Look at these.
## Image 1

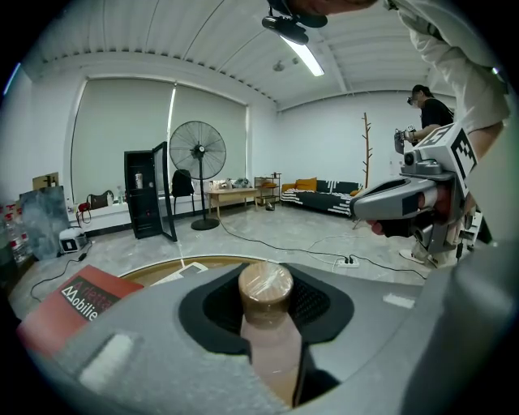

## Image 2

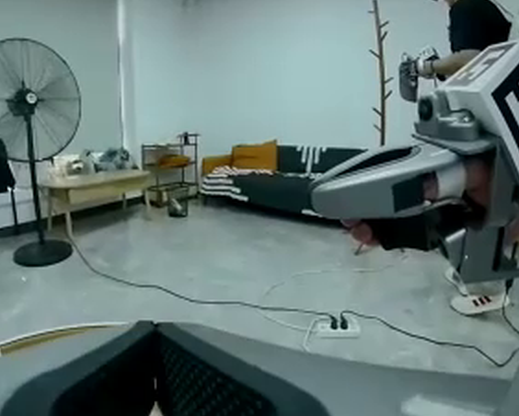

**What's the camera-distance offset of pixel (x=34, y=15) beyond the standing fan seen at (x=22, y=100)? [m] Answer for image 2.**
0.45 m

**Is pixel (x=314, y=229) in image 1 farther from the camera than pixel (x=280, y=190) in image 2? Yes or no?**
no

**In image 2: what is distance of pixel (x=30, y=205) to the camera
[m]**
1.74 m

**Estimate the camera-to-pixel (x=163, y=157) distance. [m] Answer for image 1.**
0.93 m

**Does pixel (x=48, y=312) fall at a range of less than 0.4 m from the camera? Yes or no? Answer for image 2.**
no

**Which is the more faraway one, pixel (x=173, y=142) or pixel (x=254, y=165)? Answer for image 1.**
pixel (x=254, y=165)

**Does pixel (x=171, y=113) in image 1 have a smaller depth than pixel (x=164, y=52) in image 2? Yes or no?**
yes

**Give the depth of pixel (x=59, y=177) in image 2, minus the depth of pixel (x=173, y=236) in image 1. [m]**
0.93 m

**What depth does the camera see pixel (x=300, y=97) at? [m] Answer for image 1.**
2.48 m

